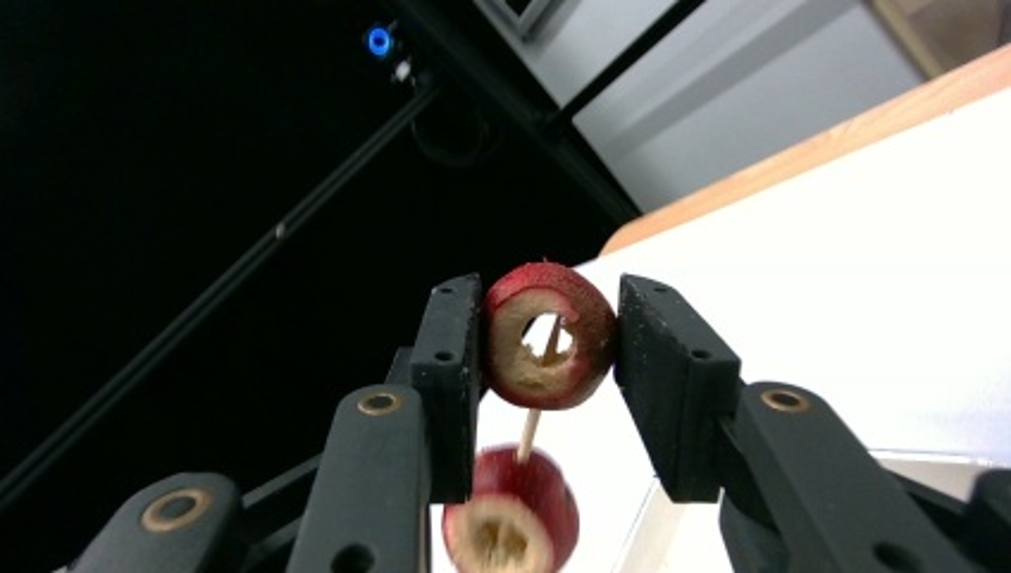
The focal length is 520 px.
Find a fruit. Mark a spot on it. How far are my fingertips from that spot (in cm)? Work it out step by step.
Where the fingertips would meet: at (545, 316), depth ≈ 11.2 cm
Fruit: at (511, 531), depth ≈ 9.4 cm
Forward = object depth - fingertip depth = 9.4 - 11.2 = -1.8 cm
Right of the fingertips ≈ -0.8 cm
Down from the fingertips ≈ 3.8 cm
Straight-line distance = √(forward² + right² + down²) = √((-1.8)² + (-0.8)² + 3.8²) = 4.3 cm
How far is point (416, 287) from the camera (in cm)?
130.0
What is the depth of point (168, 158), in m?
1.093
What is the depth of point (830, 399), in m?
0.226
